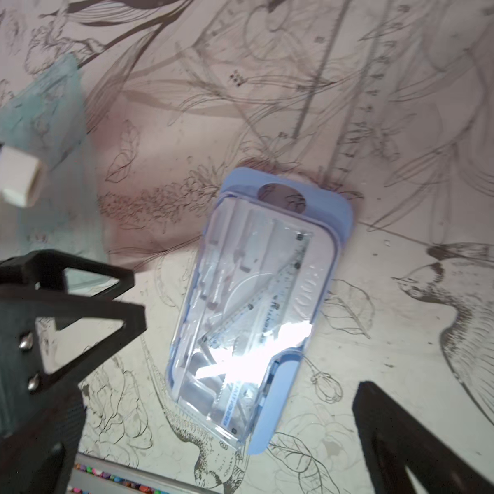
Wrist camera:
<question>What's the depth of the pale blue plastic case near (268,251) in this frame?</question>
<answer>Around 21.4 cm.</answer>
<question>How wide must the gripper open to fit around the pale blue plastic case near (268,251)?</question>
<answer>Close to 10.4 cm.</answer>
